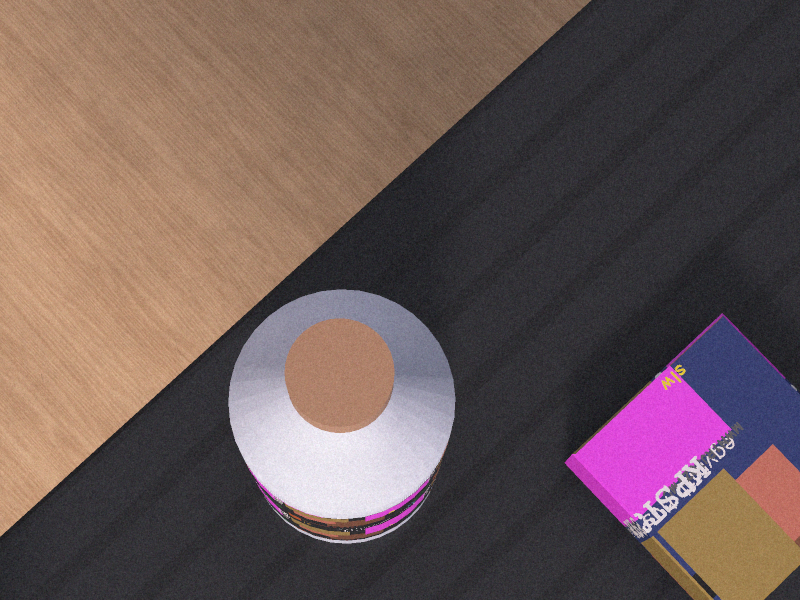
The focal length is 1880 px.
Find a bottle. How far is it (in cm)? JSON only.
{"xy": [342, 413], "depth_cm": 51.1}
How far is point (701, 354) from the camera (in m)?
0.661
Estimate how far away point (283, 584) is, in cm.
67.0
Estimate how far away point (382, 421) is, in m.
0.533
